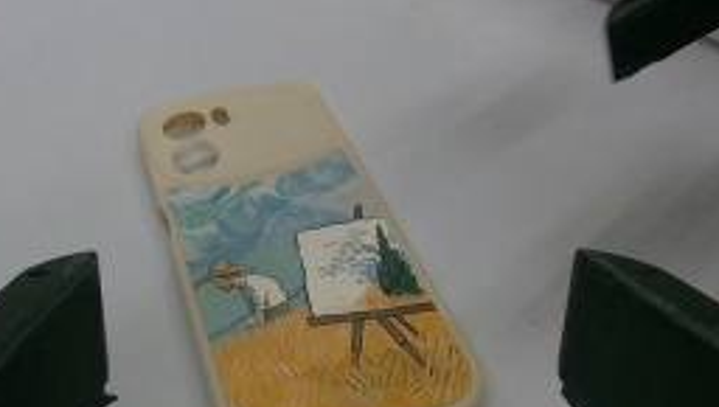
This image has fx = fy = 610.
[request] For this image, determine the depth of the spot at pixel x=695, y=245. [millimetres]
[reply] 246mm
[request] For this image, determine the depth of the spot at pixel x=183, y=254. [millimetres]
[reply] 205mm
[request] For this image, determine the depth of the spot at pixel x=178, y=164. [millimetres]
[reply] 240mm
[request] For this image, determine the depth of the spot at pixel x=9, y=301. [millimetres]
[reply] 76mm
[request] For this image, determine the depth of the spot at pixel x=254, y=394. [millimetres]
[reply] 171mm
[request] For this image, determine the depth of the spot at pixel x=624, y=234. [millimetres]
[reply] 247mm
